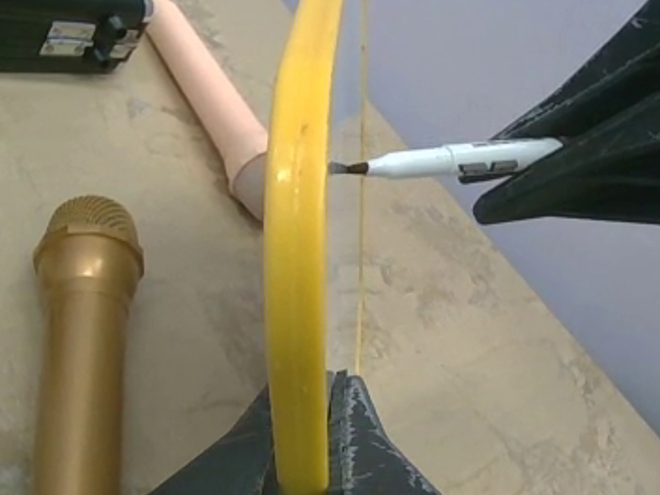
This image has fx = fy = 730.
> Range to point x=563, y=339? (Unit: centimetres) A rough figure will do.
67 centimetres
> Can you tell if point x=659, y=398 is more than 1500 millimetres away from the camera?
nope
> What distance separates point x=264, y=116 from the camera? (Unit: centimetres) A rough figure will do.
61 centimetres
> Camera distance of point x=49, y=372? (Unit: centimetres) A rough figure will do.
29 centimetres
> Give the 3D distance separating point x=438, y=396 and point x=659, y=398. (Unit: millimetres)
313 millimetres
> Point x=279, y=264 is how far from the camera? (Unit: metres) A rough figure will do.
0.08 metres
